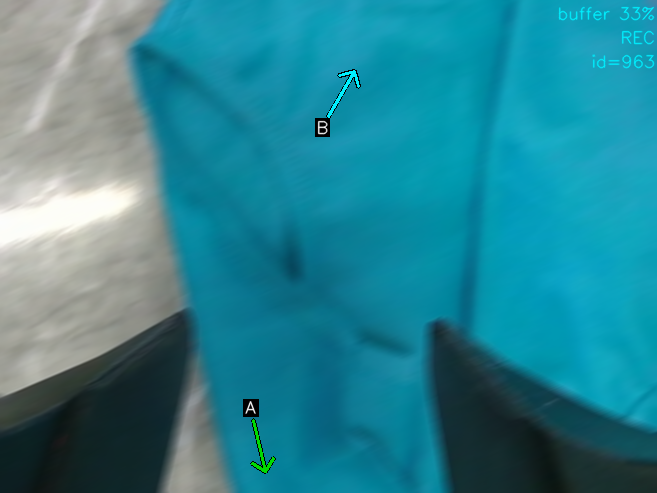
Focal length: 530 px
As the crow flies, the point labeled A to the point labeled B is 212 millimeters.
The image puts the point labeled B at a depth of 282 millimeters.
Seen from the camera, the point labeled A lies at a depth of 266 millimeters.
